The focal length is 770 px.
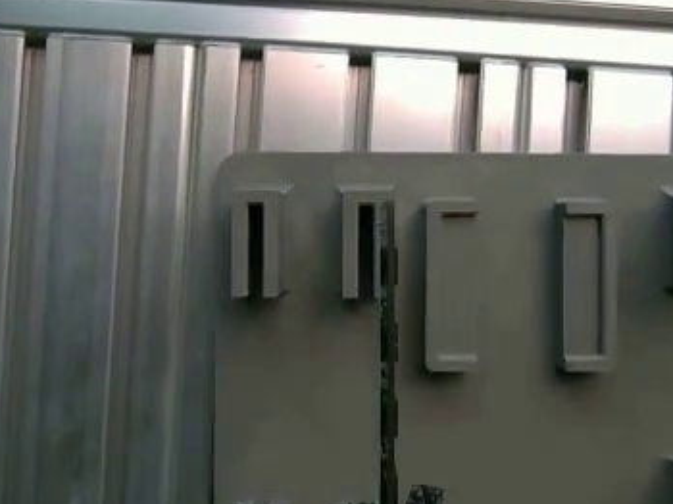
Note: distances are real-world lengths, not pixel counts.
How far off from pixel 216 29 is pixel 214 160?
1.86 inches

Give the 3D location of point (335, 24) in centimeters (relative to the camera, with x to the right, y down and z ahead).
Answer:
(0.0, -8.2, 27.1)

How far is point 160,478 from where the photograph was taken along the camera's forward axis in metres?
0.277

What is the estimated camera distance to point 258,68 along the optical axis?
27.4cm

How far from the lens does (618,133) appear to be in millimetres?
273

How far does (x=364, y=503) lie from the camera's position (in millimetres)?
270

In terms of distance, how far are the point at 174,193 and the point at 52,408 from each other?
89 mm

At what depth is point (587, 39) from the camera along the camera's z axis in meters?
0.272

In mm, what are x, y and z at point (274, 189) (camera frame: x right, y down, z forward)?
(-20, -20, 245)

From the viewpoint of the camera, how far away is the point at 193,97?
0.273 meters

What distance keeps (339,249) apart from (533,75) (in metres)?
0.094

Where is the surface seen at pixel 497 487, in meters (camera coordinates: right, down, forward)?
(0.057, 0.083, 0.271)

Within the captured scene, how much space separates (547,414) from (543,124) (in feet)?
0.339

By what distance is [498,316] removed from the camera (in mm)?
269

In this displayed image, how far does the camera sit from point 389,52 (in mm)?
273

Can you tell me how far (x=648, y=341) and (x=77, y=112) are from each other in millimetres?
219

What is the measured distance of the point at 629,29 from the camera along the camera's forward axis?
10.74 inches

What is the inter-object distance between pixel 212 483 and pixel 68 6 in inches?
7.05
